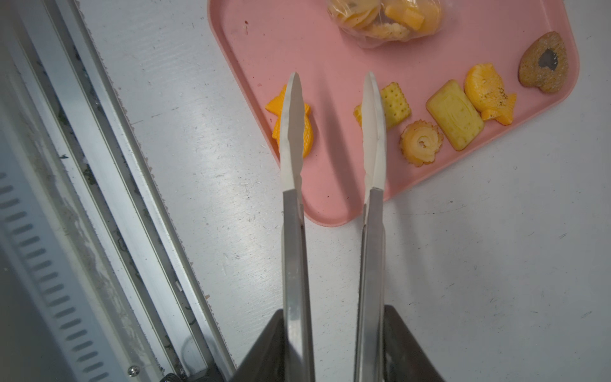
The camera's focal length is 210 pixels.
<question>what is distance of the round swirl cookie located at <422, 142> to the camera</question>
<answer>Around 20.6cm.</answer>
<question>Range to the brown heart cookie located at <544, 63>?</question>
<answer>Its depth is about 21.5cm.</answer>
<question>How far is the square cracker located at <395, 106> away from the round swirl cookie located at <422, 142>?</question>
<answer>That's roughly 4.1cm.</answer>
